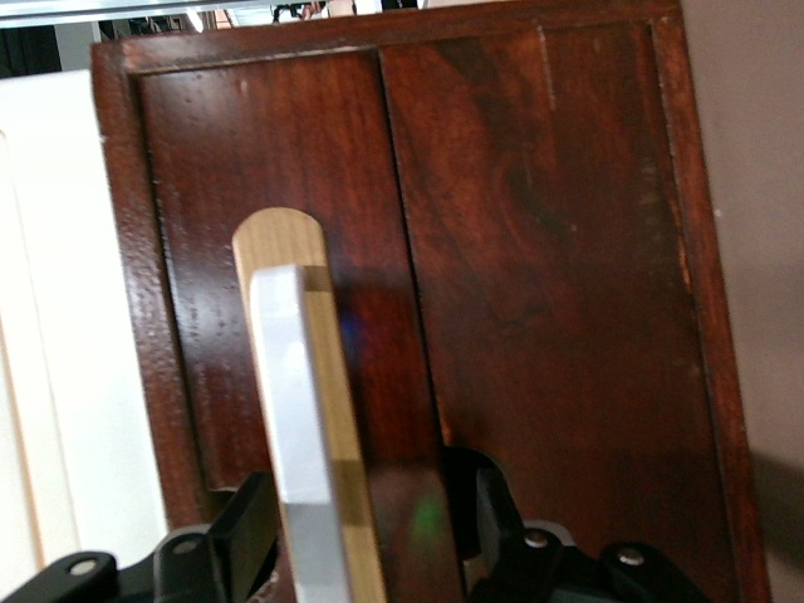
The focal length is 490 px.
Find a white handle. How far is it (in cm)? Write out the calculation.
Position in the image: (295, 426)
Opposite edges: (268, 441), (326, 432)
Size in the image = sqrt((326 - 268)**2 + (441 - 432)**2) = 59 px
Physical size ~ 1.6 cm
Depth = focal length * physical size / size in the image = 490 * 1.6 / 59 = 13.3 cm
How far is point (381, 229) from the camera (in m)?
0.165
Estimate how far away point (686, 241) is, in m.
0.173
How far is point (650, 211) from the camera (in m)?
0.172
